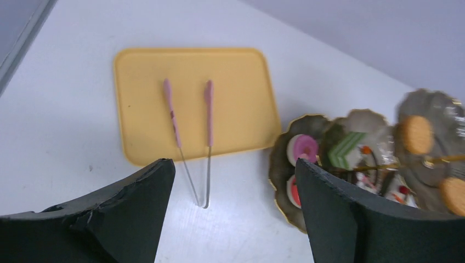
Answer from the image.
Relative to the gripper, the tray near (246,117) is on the right.
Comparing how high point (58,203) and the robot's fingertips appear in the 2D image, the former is lower.
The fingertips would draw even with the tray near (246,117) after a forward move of 25.7 cm.
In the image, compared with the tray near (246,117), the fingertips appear lower.
